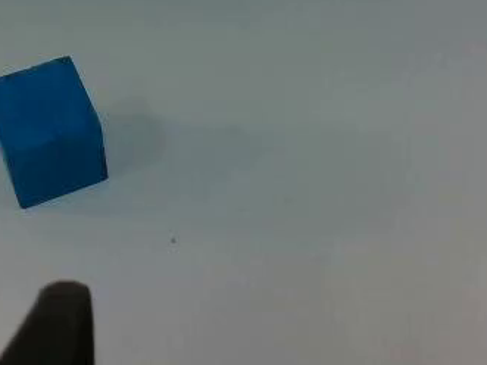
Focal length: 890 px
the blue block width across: 5 cm
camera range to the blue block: 44 cm
